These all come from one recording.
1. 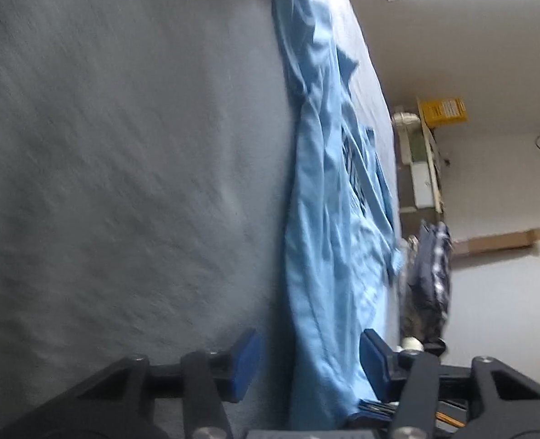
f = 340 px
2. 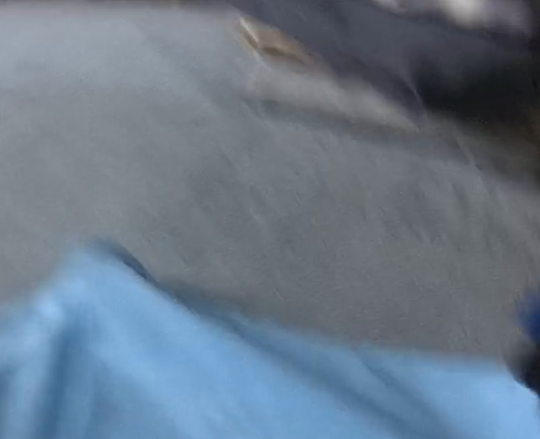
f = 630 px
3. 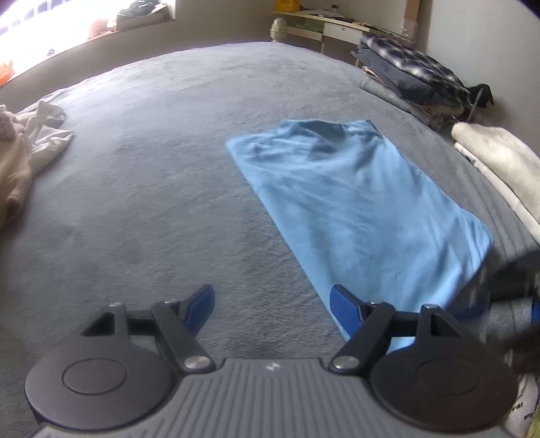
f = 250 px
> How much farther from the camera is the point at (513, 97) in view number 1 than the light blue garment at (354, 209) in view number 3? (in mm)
1610 millimetres
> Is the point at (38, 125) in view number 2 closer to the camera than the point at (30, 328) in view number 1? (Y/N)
N
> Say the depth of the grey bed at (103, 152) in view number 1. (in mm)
roughly 120 millimetres
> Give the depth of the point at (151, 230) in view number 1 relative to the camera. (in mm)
roughly 141 millimetres
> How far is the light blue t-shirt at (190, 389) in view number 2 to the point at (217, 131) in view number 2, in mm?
roughly 236 millimetres
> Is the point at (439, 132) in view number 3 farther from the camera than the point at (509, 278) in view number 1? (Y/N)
N
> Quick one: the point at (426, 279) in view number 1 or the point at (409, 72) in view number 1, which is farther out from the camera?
the point at (409, 72) in view number 1
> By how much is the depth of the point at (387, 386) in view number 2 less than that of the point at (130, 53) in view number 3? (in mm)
888 millimetres
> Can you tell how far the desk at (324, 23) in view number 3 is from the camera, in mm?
roughly 1261 millimetres
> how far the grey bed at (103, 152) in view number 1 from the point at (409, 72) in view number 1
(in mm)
roughly 2213 millimetres
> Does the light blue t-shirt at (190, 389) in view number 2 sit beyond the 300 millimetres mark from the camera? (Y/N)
N
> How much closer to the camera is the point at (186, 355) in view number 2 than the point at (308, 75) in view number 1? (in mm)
87 millimetres
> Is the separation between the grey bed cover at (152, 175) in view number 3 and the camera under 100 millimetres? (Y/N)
N
